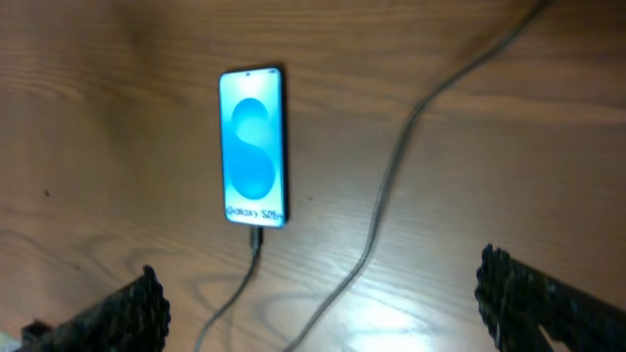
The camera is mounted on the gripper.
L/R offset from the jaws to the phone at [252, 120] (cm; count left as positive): 5.9
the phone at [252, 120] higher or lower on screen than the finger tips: higher
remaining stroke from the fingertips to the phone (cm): 23.8
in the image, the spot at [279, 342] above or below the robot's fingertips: below
